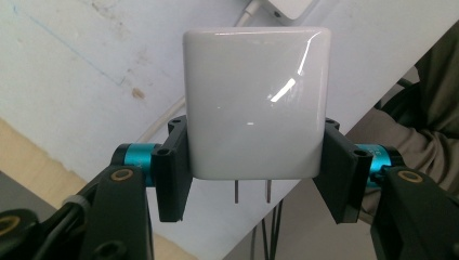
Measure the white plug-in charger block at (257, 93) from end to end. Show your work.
Actual size ≈ 5.6 cm
Edges: (257, 28), (257, 179)
Apparent size = 179 - 28 = 151 px
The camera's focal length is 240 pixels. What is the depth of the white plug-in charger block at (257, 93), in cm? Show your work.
Distance from the camera = focal length · actual size / apparent size = 240 · 5.6 / 151 = 8.9 cm
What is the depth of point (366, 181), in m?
0.075
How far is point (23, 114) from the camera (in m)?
0.300
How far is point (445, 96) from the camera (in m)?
0.420
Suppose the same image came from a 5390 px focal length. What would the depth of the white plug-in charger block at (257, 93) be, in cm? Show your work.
Distance from the camera = focal length · actual size / apparent size = 5390 · 5.6 / 151 = 199.9 cm
